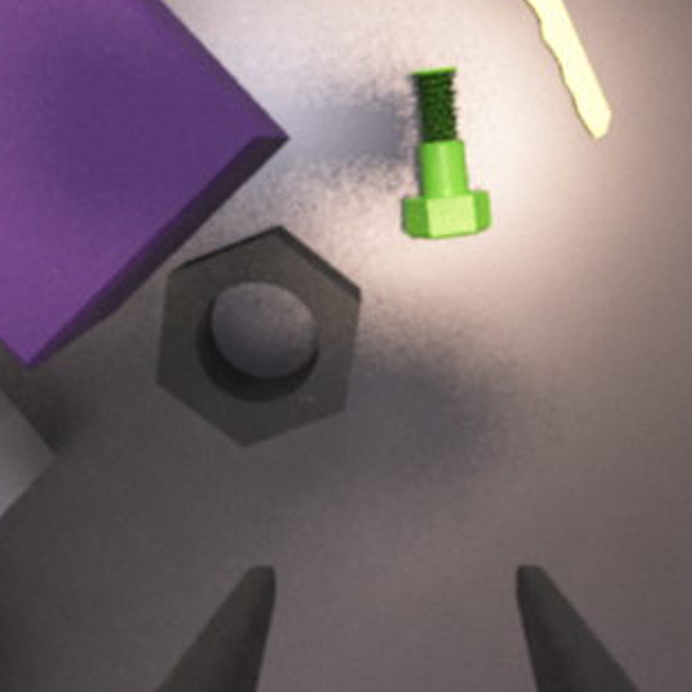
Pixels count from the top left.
**pointing at the bolt: required horizontal and vertical move
[centimetres]**
1.0 right and 5.5 up

**what correction lines the end effector up with the nut? horizontal and vertical
[centimetres]**
3.4 left and 1.0 up

**Looking at the gripper, is the cube @ (25, 118) off to its left or its right?**
left

